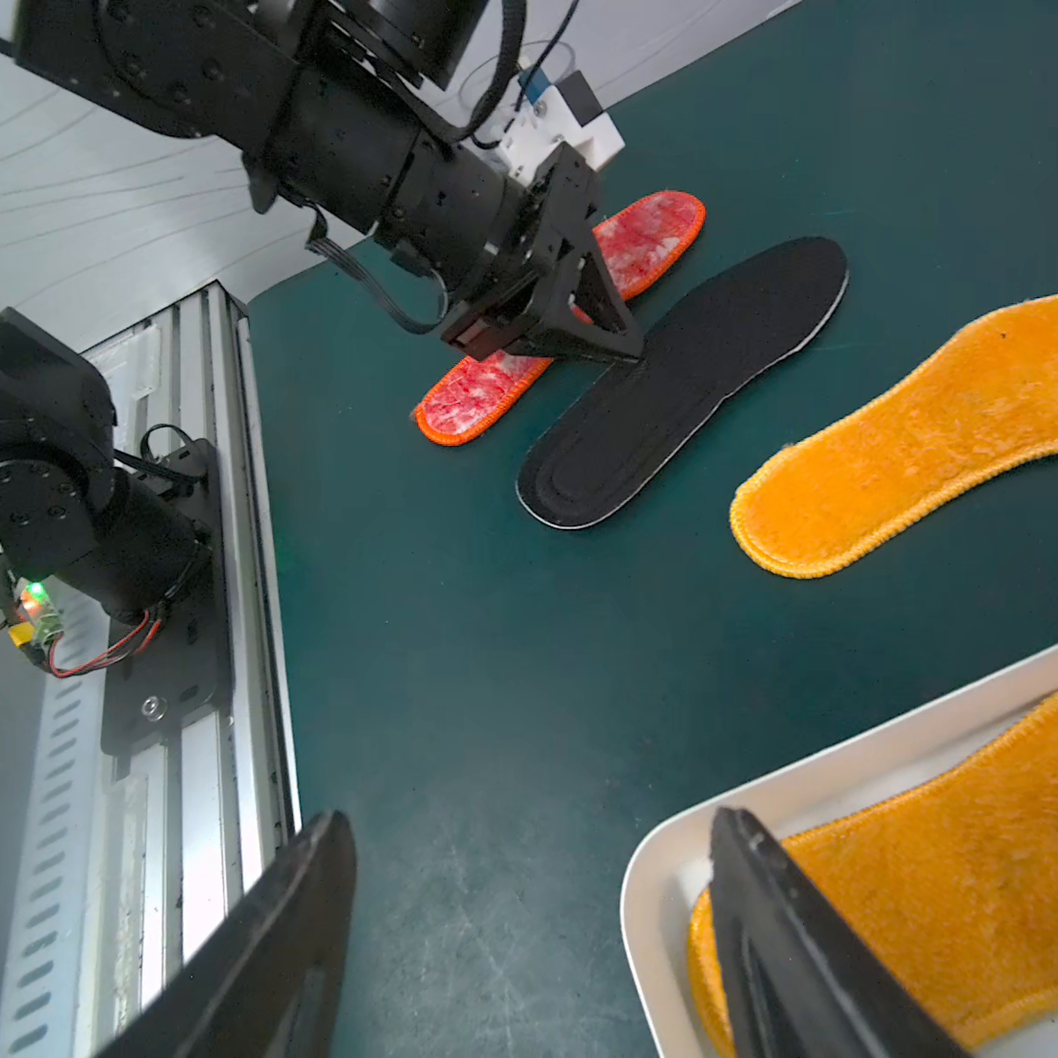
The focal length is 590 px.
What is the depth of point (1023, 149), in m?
0.379
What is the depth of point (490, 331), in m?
0.291
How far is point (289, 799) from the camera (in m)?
0.284
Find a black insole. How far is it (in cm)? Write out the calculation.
Position in the image: (758, 310)
Edge pixels: (529, 510), (833, 242)
Span in the image = √((833 - 529)² + (510 - 242)²) = 405 px
Actual span ≈ 25.2 cm
Distance from the camera = focal length × actual span / span in the image = 590 × 25.2 / 405 = 36.7 cm
